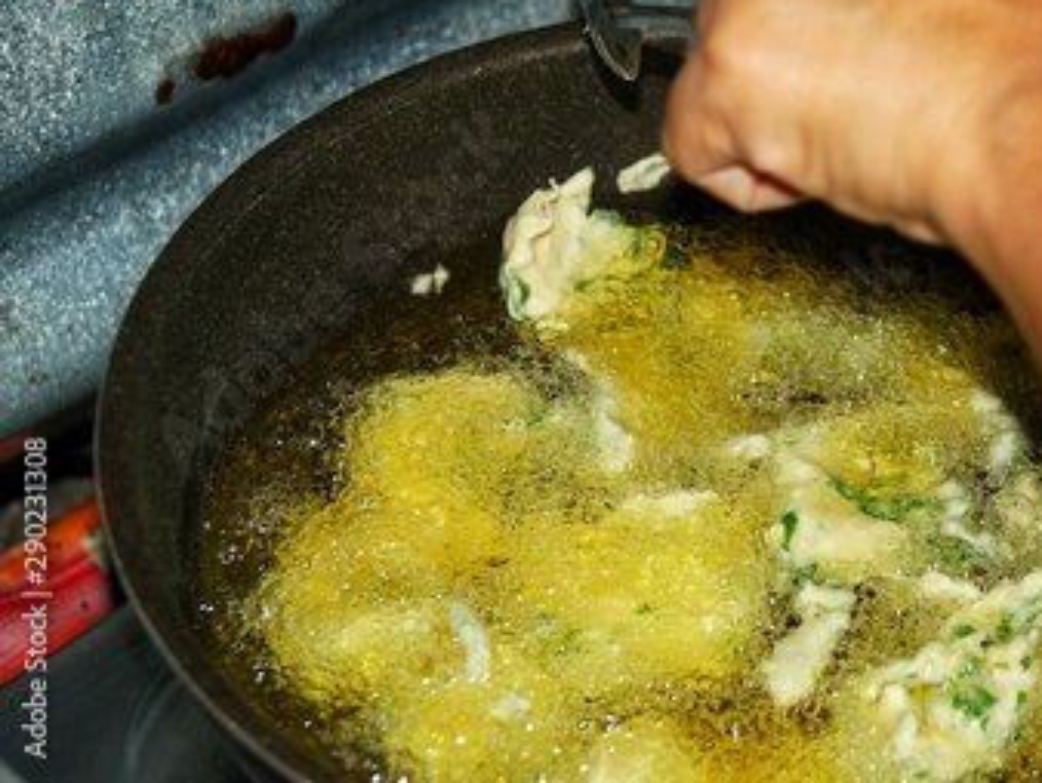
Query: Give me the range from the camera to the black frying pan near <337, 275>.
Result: 77.2 centimeters.
